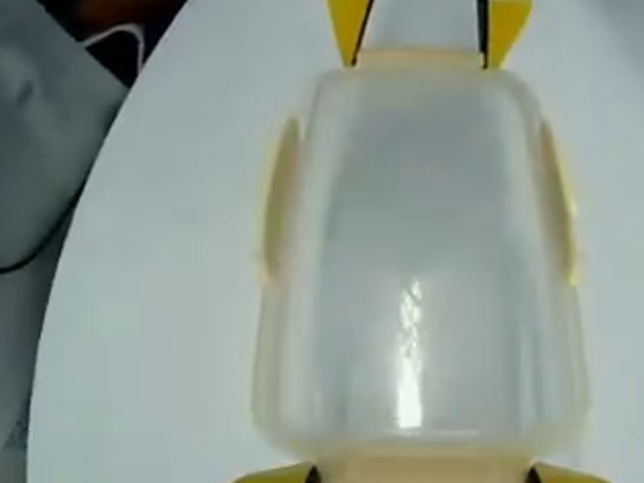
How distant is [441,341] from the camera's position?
18.5 cm

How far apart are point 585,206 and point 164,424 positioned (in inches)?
11.89

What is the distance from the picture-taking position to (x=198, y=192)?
0.988 ft

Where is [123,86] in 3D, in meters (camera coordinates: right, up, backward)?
(-0.211, 0.159, -0.393)

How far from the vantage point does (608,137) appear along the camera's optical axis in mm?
273

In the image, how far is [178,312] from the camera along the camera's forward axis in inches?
10.22

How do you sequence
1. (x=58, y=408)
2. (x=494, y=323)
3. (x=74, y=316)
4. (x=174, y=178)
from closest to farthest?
(x=494, y=323), (x=58, y=408), (x=74, y=316), (x=174, y=178)

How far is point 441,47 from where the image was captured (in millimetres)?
341

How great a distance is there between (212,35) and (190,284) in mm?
276

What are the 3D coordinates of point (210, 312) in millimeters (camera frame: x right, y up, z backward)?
(-69, -42, -256)

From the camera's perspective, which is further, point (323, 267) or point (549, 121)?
point (549, 121)

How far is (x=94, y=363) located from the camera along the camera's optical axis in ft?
0.83

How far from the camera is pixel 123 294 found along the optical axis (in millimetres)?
274

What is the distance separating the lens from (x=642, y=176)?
252 millimetres

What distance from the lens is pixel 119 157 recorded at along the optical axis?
338 mm

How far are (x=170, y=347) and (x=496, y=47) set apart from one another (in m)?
0.24

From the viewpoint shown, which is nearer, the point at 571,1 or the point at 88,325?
the point at 88,325

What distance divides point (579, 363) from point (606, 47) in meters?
0.32

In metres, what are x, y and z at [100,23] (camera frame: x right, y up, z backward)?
(-0.414, 0.386, -0.627)

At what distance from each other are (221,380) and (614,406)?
0.23 meters

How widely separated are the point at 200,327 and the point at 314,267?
0.09 m

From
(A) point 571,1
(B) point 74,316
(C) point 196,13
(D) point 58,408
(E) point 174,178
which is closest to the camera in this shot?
(D) point 58,408

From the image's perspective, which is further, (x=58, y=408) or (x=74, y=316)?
(x=74, y=316)
